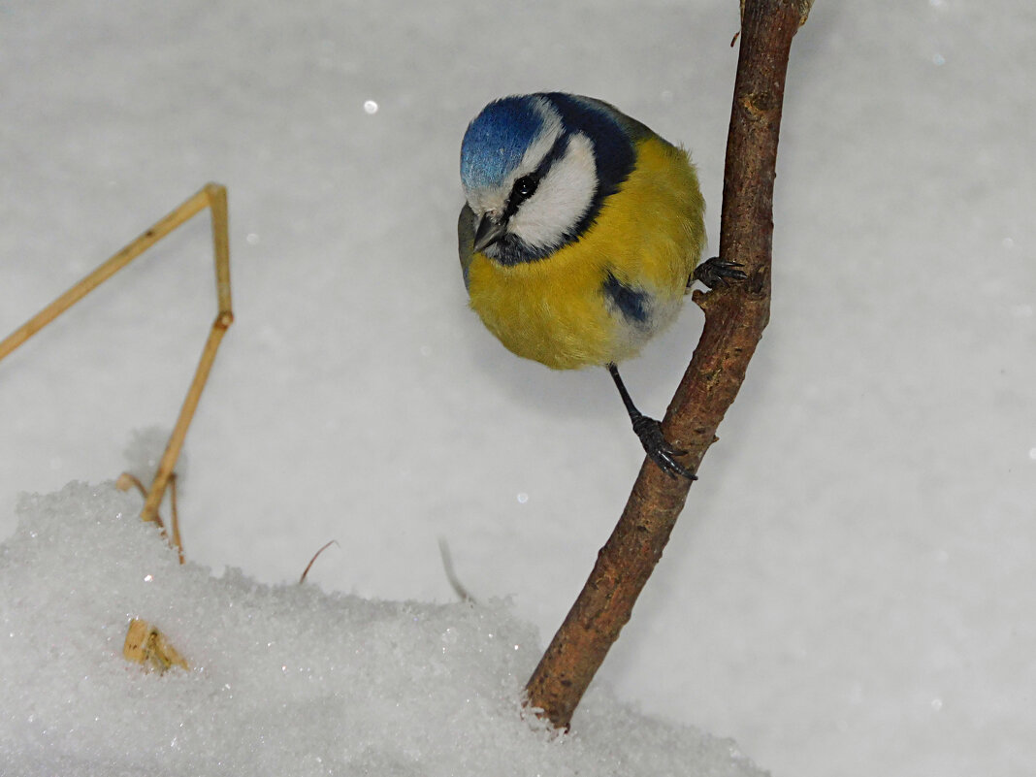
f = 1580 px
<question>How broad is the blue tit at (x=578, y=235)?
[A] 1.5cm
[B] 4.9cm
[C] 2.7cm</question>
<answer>[B] 4.9cm</answer>
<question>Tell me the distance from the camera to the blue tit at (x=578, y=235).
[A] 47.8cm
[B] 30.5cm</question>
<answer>[B] 30.5cm</answer>
